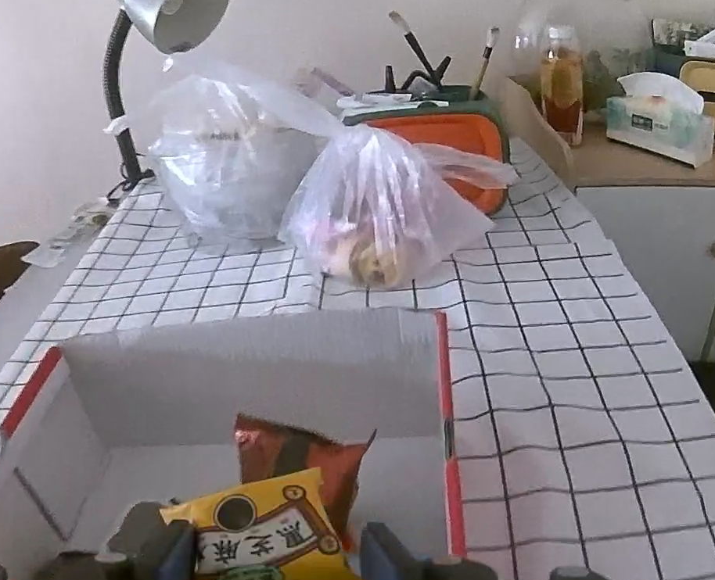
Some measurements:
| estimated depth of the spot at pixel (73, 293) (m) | 0.665 |
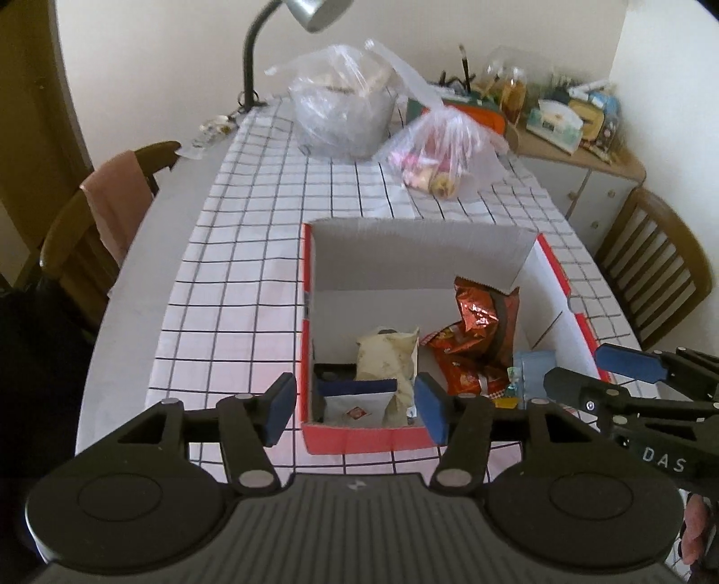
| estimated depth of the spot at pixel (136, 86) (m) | 0.671 |
